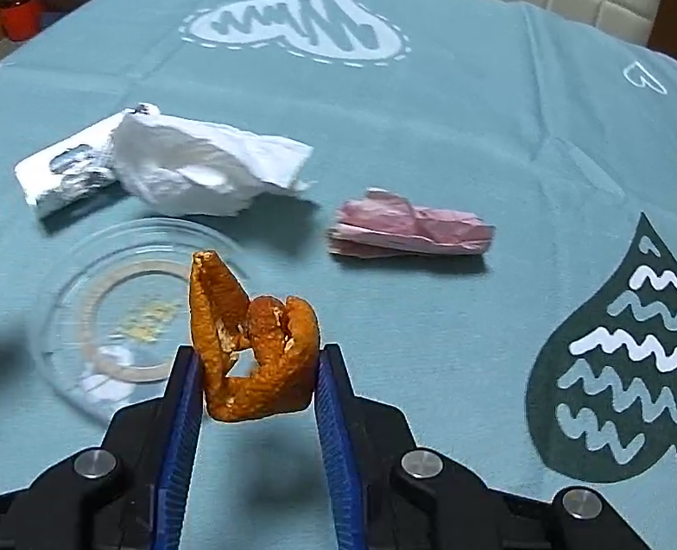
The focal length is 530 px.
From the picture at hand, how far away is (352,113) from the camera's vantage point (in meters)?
0.29

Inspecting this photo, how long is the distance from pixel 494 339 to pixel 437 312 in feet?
0.08

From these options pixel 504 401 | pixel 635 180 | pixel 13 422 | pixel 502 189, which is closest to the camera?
pixel 13 422

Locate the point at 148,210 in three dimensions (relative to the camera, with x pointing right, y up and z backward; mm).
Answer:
(-87, 29, -232)

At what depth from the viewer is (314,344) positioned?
0.373ft

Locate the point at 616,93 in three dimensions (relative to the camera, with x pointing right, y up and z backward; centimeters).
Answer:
(21.7, 13.1, -35.1)

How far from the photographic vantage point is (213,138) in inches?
7.73

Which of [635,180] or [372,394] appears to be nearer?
[372,394]

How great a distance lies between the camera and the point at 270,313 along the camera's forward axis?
120mm

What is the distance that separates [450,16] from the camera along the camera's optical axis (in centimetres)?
40.1

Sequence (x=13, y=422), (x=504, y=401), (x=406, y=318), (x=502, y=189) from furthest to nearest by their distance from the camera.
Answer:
(x=502, y=189)
(x=406, y=318)
(x=504, y=401)
(x=13, y=422)

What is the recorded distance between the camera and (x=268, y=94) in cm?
30.1

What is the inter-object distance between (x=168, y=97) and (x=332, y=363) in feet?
0.79

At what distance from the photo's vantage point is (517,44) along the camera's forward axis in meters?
0.38

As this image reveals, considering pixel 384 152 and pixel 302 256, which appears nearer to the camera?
pixel 302 256

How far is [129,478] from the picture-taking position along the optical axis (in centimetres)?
7.4

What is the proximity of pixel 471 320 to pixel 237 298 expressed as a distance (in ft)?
0.38

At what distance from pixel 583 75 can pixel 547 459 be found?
0.31 meters

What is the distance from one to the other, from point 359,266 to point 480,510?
15.7cm

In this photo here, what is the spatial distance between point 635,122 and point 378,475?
350mm

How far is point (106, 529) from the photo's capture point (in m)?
0.06

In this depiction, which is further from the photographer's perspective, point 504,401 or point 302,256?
point 302,256

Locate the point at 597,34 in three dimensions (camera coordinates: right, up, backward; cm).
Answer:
(25.2, 21.5, -42.1)
